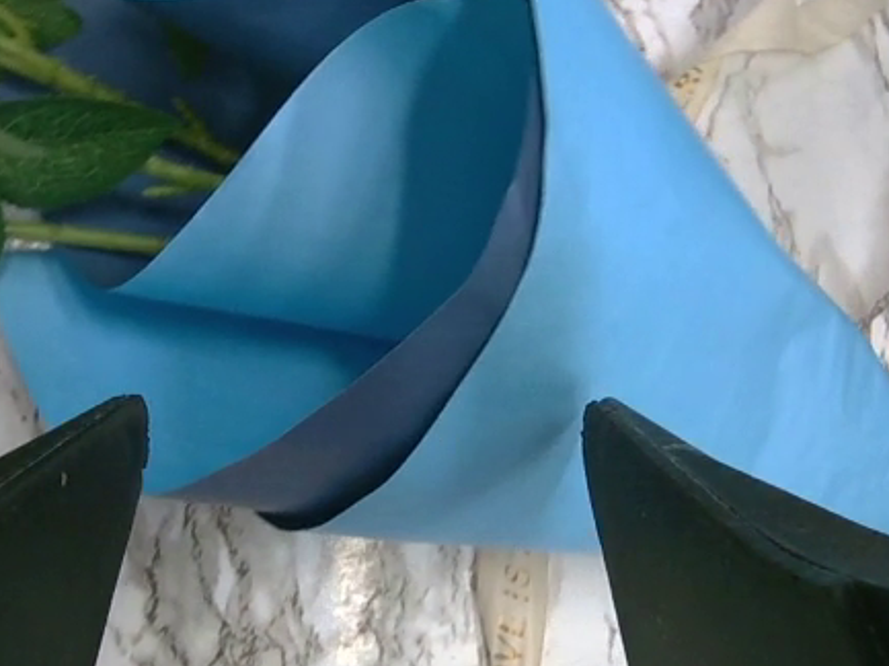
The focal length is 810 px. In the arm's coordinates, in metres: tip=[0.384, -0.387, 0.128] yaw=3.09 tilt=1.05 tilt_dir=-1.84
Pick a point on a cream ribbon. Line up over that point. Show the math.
Cream ribbon: at (785, 23)
Where the gripper would land: (360, 417)
Offset right in the image ≈ 0.208 m
Offset up in the image ≈ 0.158 m
Image right, in the arm's axes = (cos(yaw), sin(yaw)) = (cos(3.09), sin(3.09)) = (-0.999, 0.052)
Image up, in the arm's axes = (-sin(yaw), cos(yaw)) = (-0.052, -0.999)
Move = offset right · image right + offset up · image up = 0.208 · (-0.999, 0.052) + 0.158 · (-0.052, -0.999) = (-0.216, -0.147) m
Goal = tip + move = (0.384, -0.387) + (-0.216, -0.147) = (0.168, -0.534) m
Length of the move = √((-0.216)² + (-0.147)²) = 0.261 m
Lined up to begin with (within 0.02 m)? 0.261 ≥ 0.02, so no
